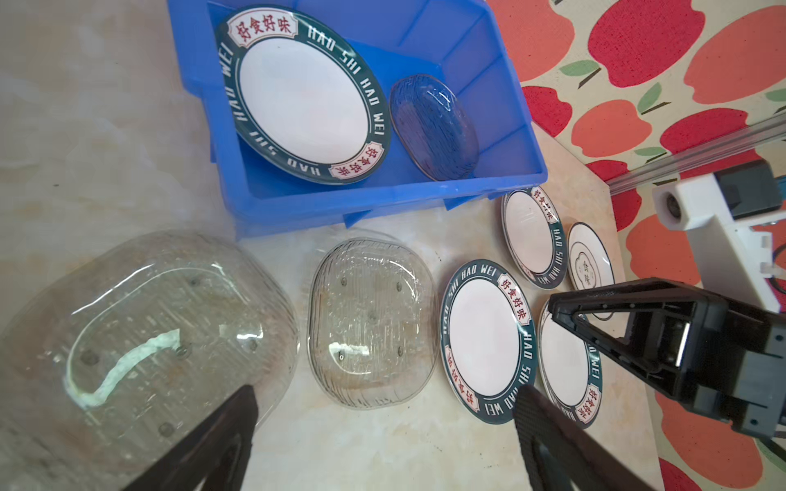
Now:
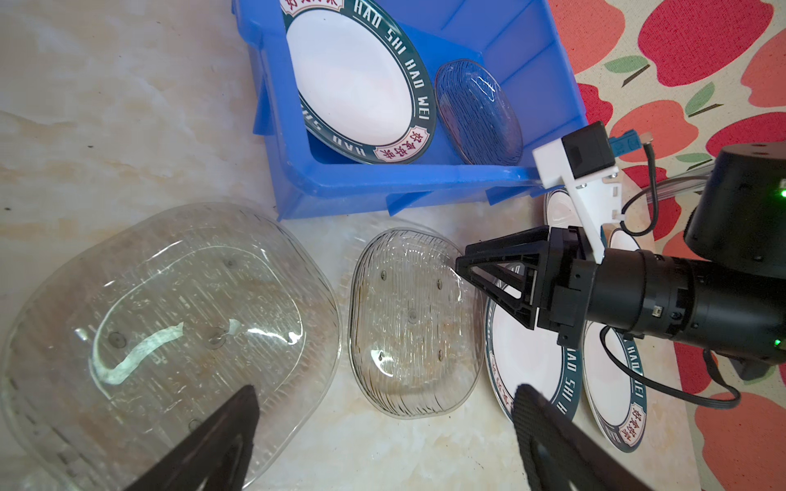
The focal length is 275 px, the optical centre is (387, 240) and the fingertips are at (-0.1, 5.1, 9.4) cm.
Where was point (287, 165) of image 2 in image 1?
[227, 202]
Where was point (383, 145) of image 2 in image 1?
[339, 162]
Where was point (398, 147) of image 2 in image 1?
[354, 164]
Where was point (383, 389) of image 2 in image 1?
[343, 385]
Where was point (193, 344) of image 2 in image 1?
[161, 357]
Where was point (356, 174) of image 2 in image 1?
[302, 203]
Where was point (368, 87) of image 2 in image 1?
[323, 108]
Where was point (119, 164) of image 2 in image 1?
[84, 199]
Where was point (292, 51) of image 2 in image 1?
[243, 87]
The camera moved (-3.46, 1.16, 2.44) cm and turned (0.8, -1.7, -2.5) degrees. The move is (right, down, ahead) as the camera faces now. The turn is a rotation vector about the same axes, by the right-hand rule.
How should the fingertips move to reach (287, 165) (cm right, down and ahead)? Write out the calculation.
Same point in image 1: (227, 202)
Lens distortion: small
With the camera's turn undone = (227, 202) rotated by (-0.8, 1.7, 2.5) degrees = (240, 200)
Shift in x = 240 - 287 = -47 px
Pixels from centre = 240 - 387 = -147 px
Depth = (focal length * move right - pixels from centre * move ahead) / shift = (275 * (-3.46) - (-147) * 2.44) / (-47) = (-951.5 - (-358.68)) / (-47) = -592.82 / (-47) = 12.6 cm
Right of the camera ≈ -4.6 cm
Down from the camera ≈ -3.2 cm
Offset = (right, down, depth) - fingertips = (-4.6, -3.2, 12.6) - (-0.1, 5.1, 9.4) = (-4.5, -8.3, 3.2) cm
Between the fingers? no
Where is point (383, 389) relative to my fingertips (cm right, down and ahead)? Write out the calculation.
Same point in image 1: (343, 385)
Lens distortion: small
With the camera's turn undone = (343, 385) rotated by (-0.8, 1.7, 2.5) degrees = (345, 387)
Shift in x = 345 - 383 = -38 px
Pixels from centre = 345 - 387 = -42 px
Depth = (focal length * move right - pixels from centre * move ahead) / shift = (275 * (-3.46) - (-42) * 2.44) / (-38) = (-951.5 - (-102.48)) / (-38) = -849.02 / (-38) = 22.3 cm
Right of the camera ≈ -0.3 cm
Down from the camera ≈ 11.3 cm
Offset = (right, down, depth) - fingertips = (-0.3, 11.3, 22.3) - (-0.1, 5.1, 9.4) = (-0.2, 6.2, 12.9) cm
Between the fingers? no
